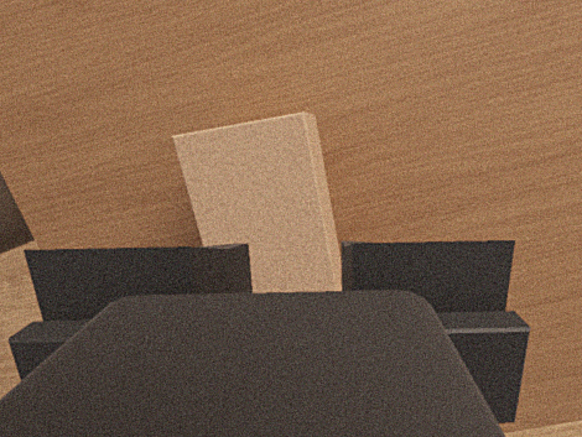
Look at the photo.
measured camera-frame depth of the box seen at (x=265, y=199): 0.149 m.
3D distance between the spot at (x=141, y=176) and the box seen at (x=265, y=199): 0.128 m.
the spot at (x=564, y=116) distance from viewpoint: 0.188 m.
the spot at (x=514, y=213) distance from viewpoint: 0.210 m.
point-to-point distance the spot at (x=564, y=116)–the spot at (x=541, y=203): 0.057 m.
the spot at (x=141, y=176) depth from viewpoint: 0.238 m.
